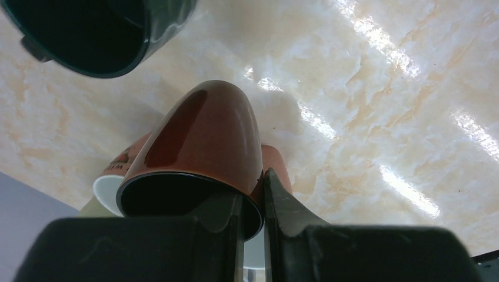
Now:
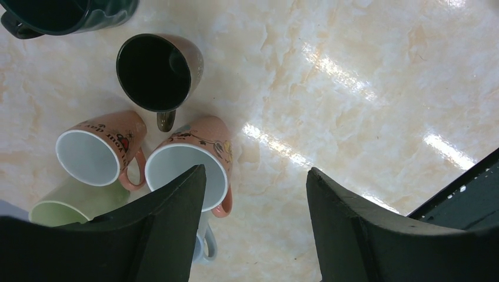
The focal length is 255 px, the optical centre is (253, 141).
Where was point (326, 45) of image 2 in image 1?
[435, 89]
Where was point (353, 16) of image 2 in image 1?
[488, 58]
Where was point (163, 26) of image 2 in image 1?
[224, 40]
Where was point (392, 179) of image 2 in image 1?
[459, 229]
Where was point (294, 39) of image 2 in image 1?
[395, 77]
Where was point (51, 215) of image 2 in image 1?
hidden
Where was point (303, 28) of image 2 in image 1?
[412, 66]
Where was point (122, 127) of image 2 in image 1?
hidden
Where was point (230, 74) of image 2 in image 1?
[300, 106]
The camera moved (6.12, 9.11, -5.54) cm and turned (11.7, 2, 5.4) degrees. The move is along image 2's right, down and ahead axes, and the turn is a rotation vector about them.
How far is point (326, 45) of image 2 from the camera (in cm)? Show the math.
Match in image 1: (435, 89)
Lens distortion: small
Without the rotation = (435, 89) rotated by (-11.7, -2, -5.4) degrees = (414, 127)
Shift in x = 414 − 326 = 88 px
Pixels from centre = 414 − 253 = 161 px
Depth = (focal length × move right − pixels from centre × move ahead) / shift = (255 × 6.12 − 161 × (-5.54)) / 88 = (1560.6 − (-891.94)) / 88 = 2452.54 / 88 = 27.9 cm
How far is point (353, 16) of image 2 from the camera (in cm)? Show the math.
Match in image 1: (488, 58)
Lens distortion: small
Without the rotation = (488, 58) rotated by (-11.7, -2, -5.4) degrees = (455, 95)
Shift in x = 455 − 353 = 102 px
Pixels from centre = 455 − 253 = 202 px
Depth = (focal length × move right − pixels from centre × move ahead) / shift = (255 × 6.12 − 202 × (-5.54)) / 102 = (1560.6 − (-1119.08)) / 102 = 2679.68 / 102 = 26.3 cm
